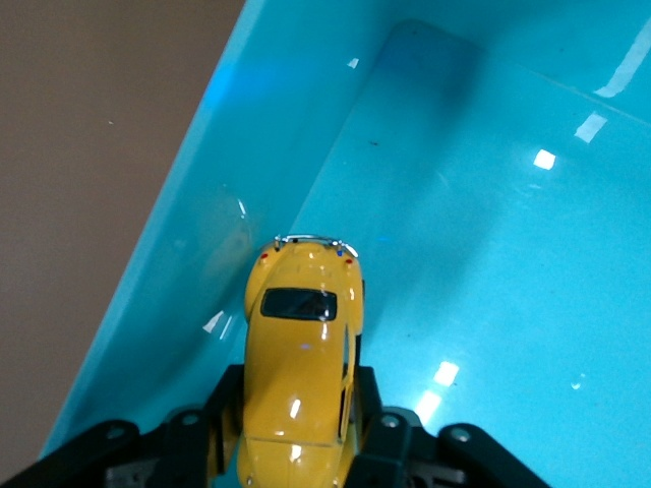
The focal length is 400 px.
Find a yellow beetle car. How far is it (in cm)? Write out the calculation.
Position in the image: (303, 300)
Edges: (245, 359), (356, 365)
Size in pixels = √((356 − 245)² + (365 − 359)²) = 111 px
Actual size ≈ 3.9 cm
Distance from the camera = focal length × actual size / size in pixels = 400 × 3.9 / 111 = 14.1 cm
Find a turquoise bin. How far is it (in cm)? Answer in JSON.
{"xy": [466, 139], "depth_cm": 17.5}
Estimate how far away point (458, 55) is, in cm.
17.4
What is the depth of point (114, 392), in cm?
11.6
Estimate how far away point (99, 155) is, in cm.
20.4
